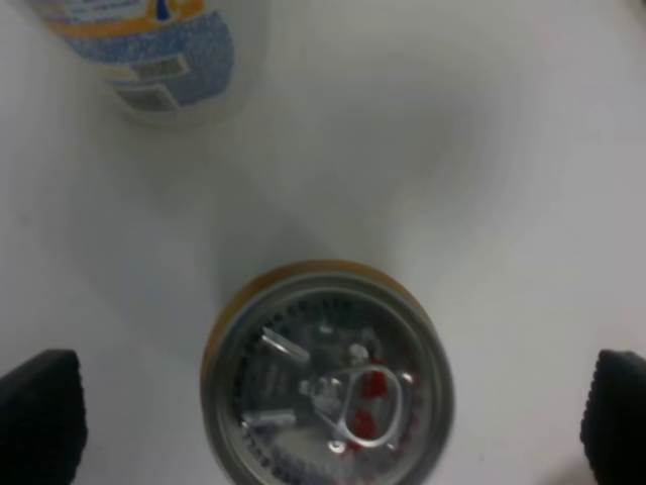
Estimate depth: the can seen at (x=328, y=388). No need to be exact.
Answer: As far as I can tell, the can seen at (x=328, y=388) is 0.15 m from the camera.
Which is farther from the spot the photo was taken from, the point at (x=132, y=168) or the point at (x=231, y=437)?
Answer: When the point at (x=132, y=168) and the point at (x=231, y=437) are compared by camera distance, the farther is the point at (x=132, y=168).
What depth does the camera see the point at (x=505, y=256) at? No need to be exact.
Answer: The camera is separated from the point at (x=505, y=256) by 0.24 m.
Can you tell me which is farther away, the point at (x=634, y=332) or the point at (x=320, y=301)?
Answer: As for the point at (x=634, y=332) and the point at (x=320, y=301), the farther away is the point at (x=634, y=332).
